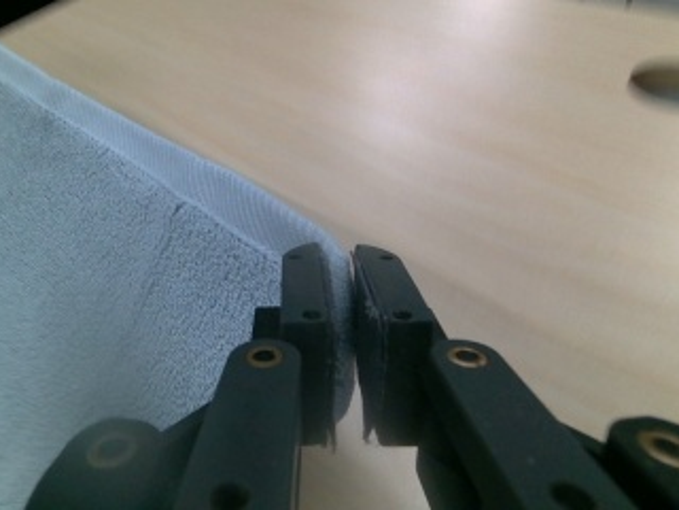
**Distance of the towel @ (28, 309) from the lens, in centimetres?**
Close to 19.5 centimetres.

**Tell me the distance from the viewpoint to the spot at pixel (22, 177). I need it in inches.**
About 8.5 inches from the camera.

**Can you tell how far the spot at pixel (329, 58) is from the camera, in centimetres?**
Depth: 35.4 centimetres.

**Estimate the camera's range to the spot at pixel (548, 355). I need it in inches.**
7.5 inches.

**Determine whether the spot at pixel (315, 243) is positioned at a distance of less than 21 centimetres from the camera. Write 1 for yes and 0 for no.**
1

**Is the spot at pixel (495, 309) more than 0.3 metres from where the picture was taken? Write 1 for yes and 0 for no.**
0

